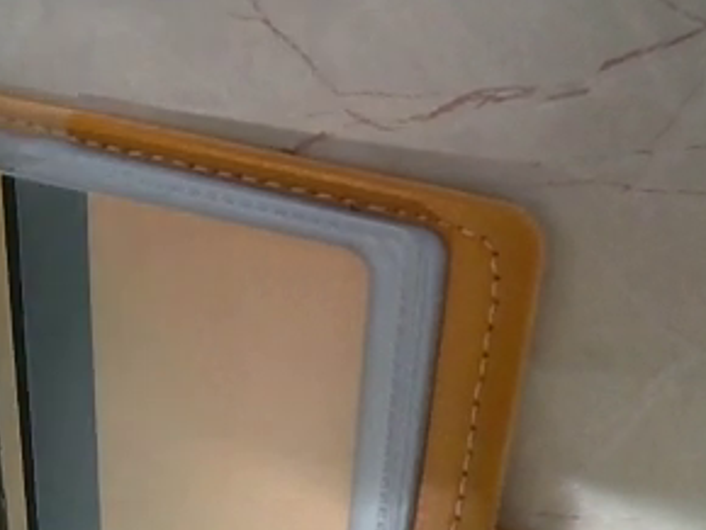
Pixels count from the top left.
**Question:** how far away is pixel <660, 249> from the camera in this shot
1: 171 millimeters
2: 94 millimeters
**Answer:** 2

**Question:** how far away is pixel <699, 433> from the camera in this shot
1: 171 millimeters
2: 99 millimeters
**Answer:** 2

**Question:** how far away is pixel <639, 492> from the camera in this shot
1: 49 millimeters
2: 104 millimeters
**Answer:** 2

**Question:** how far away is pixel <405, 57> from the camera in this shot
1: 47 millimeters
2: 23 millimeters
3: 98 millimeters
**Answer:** 3

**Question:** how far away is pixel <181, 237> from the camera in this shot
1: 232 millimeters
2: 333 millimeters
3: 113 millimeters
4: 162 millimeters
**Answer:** 3

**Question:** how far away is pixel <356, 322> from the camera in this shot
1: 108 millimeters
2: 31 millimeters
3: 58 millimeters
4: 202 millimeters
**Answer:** 1

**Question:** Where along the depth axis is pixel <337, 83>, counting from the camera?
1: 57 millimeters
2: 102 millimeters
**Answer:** 2

